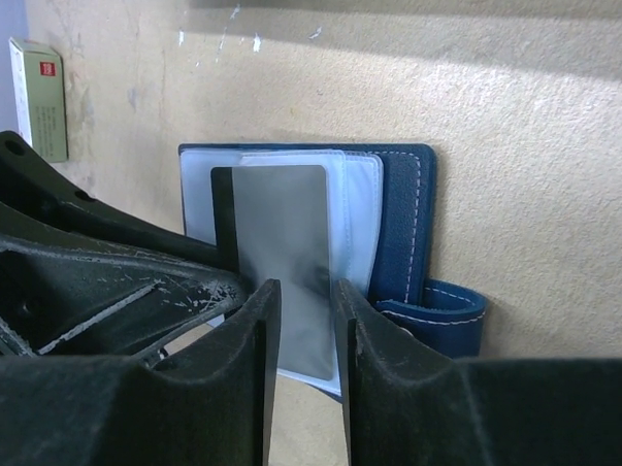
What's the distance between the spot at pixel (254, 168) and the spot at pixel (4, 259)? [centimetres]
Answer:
9.8 cm
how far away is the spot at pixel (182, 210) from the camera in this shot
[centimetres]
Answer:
25.5 cm
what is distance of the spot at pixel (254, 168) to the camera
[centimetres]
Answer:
16.2 cm
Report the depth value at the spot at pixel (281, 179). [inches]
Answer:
6.1 in
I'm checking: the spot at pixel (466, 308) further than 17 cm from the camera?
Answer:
No
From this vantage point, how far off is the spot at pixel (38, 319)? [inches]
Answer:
6.1 in
